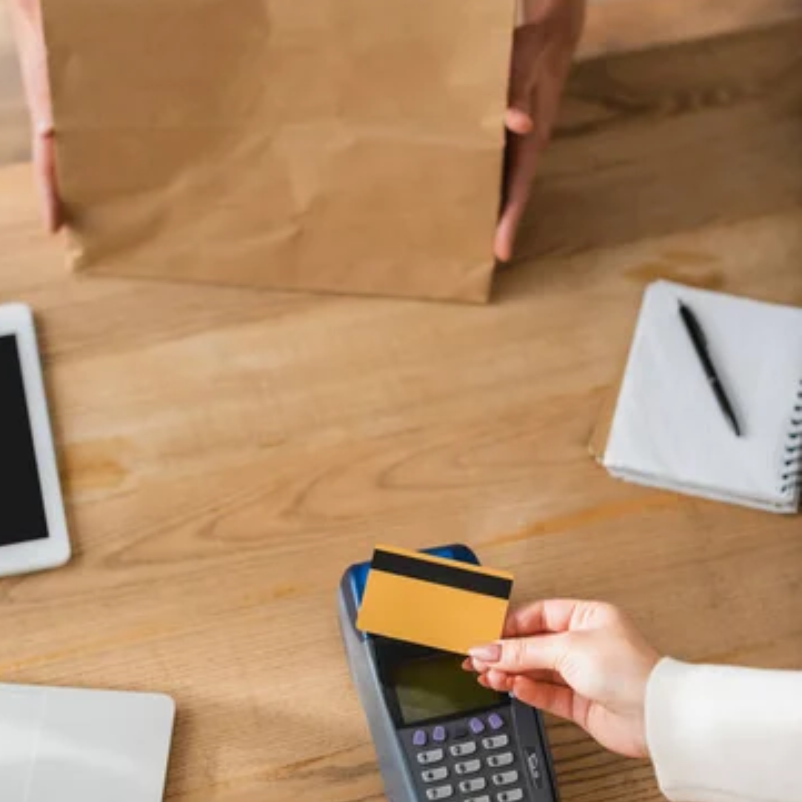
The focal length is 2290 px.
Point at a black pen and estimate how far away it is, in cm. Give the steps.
Position in the image: (707, 365)
Edge pixels: (680, 303), (738, 434)
Span in pixels = sqrt((738 - 680)**2 + (434 - 303)**2) = 143 px
True span ~ 9.8 cm
Distance = focal length * true span / span in pixels = 2290 * 9.8 / 143 = 156.9 cm
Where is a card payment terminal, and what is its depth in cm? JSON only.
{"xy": [449, 747], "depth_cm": 132.4}
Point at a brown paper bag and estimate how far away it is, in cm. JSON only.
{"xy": [281, 1], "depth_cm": 140.6}
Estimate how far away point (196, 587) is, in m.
1.428
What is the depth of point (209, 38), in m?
1.428
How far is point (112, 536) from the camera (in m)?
1.444
